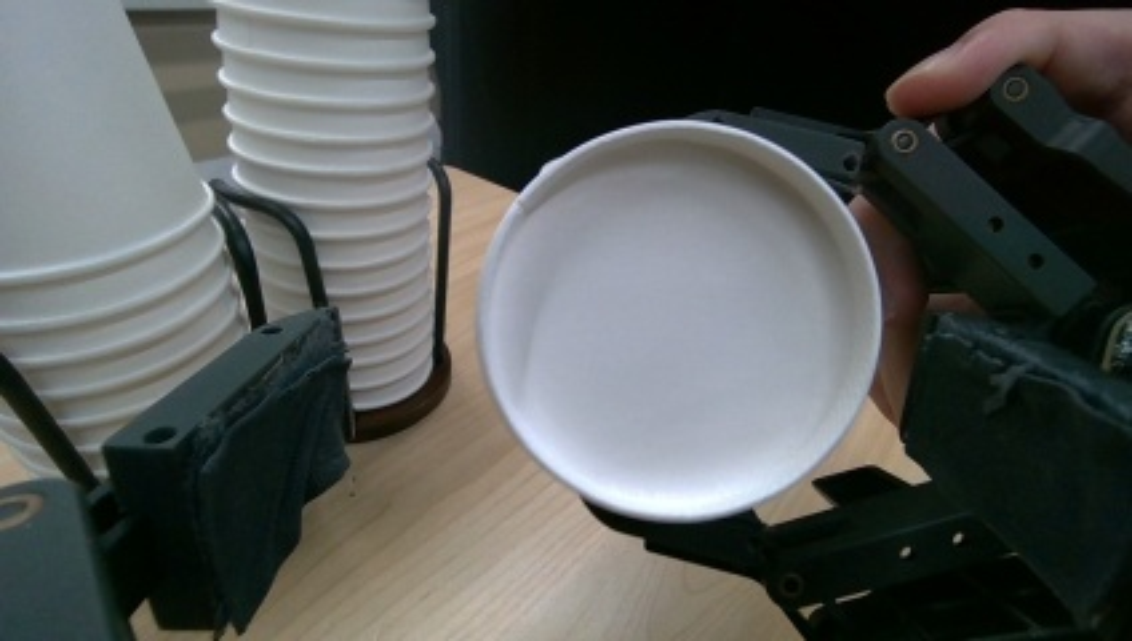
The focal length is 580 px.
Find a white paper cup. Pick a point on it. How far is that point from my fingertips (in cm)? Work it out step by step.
Where the fingertips would meet: at (614, 358), depth ≈ 11.4 cm
White paper cup: at (682, 300), depth ≈ 10.5 cm
Ahead = object depth - fingertip depth = 10.5 - 11.4 = -0.9 cm
Right of the fingertips ≈ 1.1 cm
Down from the fingertips ≈ -1.1 cm
Total distance = sqrt(ahead^2 + right^2 + down^2) = sqrt((-0.9)^2 + 1.1^2 + (-1.1)^2) = 1.8 cm
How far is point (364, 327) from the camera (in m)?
0.279
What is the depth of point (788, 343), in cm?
10.3
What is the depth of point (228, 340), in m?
0.219
